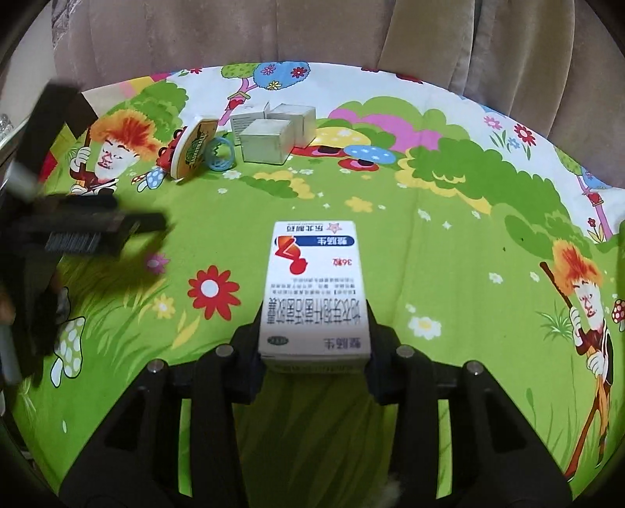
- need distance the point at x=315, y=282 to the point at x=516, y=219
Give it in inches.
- Around 8.9 in, point to point.
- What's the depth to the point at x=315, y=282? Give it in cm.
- Around 9.7 cm.
